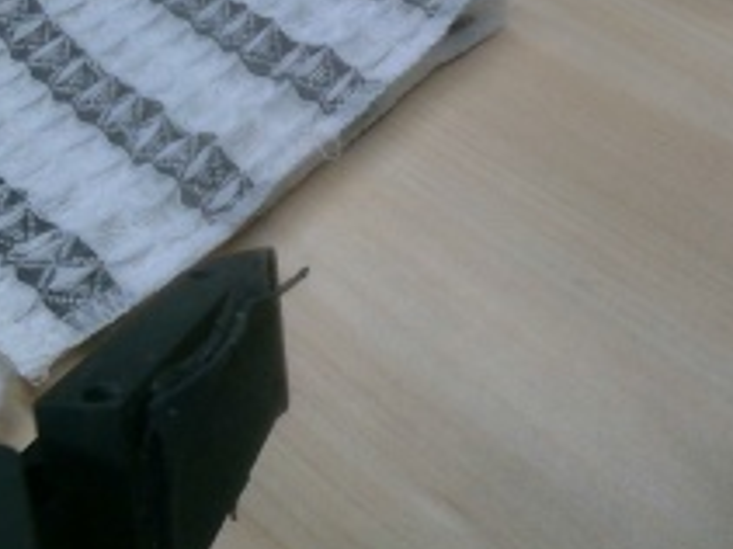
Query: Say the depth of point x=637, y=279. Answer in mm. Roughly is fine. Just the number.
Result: 143
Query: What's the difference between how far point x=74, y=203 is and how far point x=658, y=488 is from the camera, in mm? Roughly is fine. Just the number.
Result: 61
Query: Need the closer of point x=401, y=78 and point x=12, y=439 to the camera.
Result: point x=12, y=439
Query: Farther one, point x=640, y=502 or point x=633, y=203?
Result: point x=633, y=203
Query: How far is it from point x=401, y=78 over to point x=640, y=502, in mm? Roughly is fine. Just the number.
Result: 112
